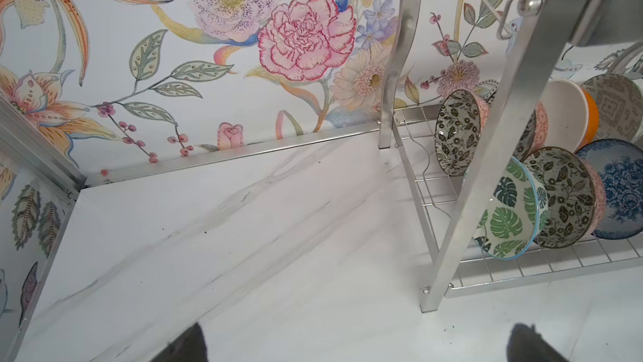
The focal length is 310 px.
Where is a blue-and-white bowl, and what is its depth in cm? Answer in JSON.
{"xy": [626, 189], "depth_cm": 39.7}
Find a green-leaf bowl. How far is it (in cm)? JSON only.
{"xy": [509, 215], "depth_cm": 37.8}
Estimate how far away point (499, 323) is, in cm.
37.0
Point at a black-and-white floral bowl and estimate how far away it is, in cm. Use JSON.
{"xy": [562, 196], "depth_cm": 36.1}
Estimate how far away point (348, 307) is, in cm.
38.2
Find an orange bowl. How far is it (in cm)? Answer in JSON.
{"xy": [593, 115], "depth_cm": 40.6}
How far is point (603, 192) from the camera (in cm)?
33.3
